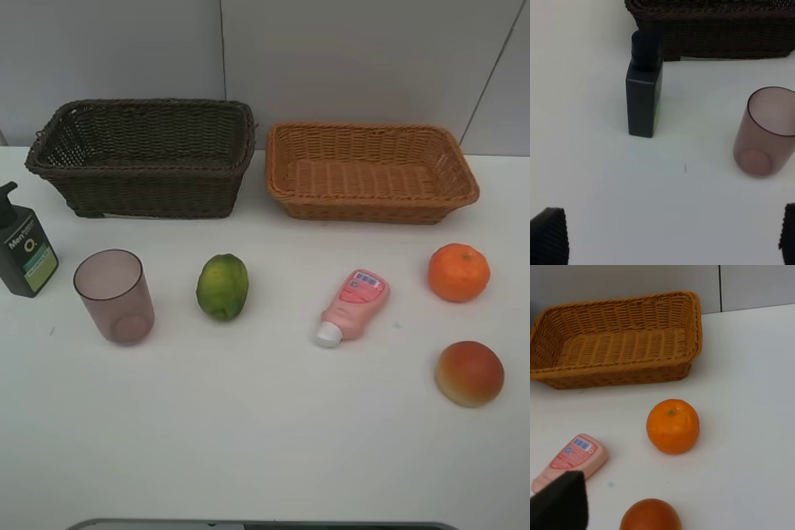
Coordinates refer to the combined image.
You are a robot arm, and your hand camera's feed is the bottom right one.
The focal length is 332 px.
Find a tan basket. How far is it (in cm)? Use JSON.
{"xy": [613, 373], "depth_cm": 50.9}
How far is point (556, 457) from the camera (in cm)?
42.7
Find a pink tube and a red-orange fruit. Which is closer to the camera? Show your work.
Pink tube: pixel (568, 461), depth: about 42.3 cm
Red-orange fruit: pixel (651, 517), depth: about 32.6 cm
Depths: 32.6 < 42.3
Closer: red-orange fruit
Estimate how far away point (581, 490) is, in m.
0.11
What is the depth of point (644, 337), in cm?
63.1
